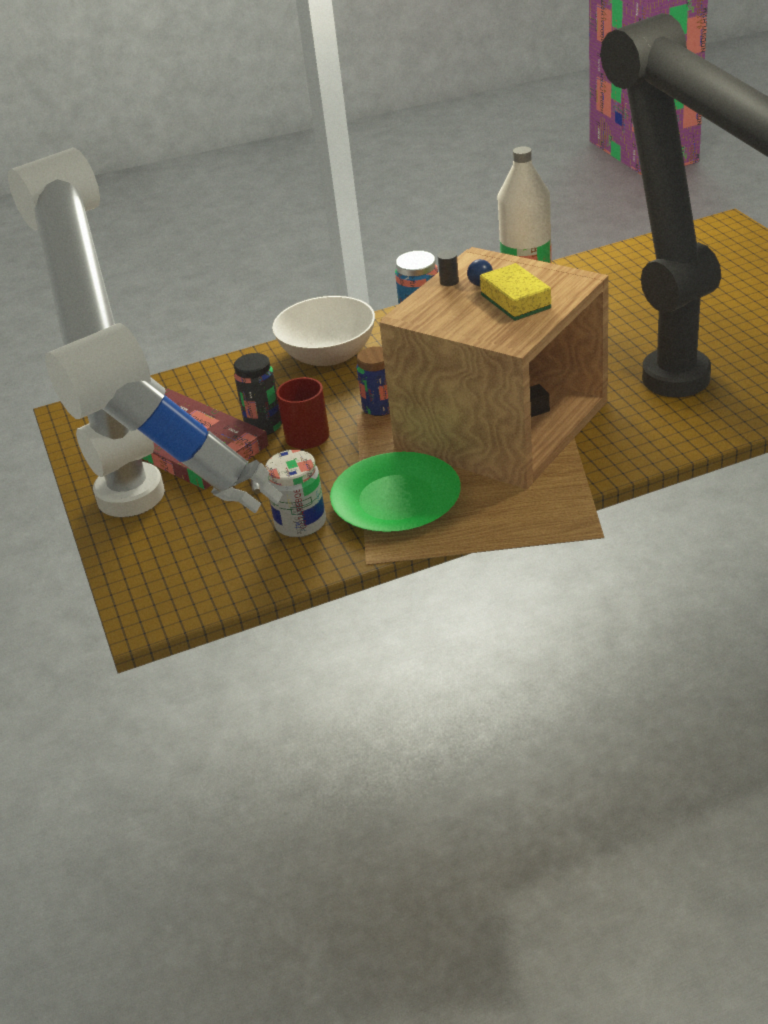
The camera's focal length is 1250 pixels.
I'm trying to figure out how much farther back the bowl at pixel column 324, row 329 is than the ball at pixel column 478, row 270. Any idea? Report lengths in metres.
0.40 m more distance.
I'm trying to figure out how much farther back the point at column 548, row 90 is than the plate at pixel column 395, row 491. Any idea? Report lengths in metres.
3.11 m more distance.
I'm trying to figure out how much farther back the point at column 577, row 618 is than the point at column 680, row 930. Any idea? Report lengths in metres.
0.59 m more distance.
